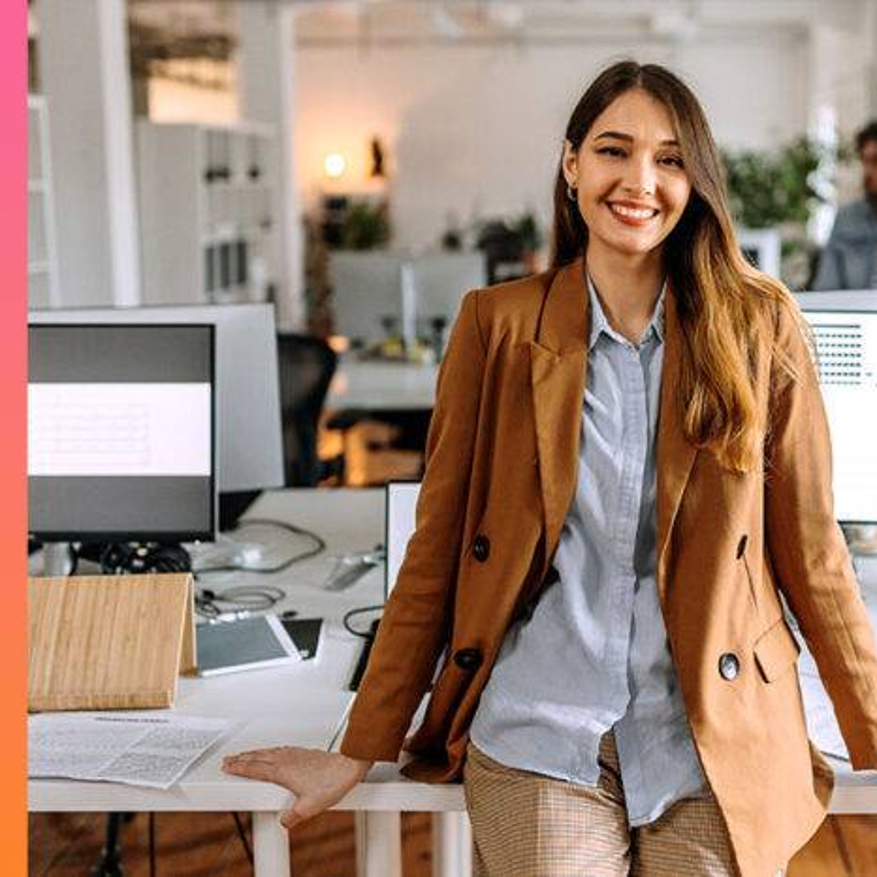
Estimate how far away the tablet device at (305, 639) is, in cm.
210.7
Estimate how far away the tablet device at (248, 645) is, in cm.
201.4
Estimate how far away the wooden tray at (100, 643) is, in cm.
181.7
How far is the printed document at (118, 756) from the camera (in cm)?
166.7
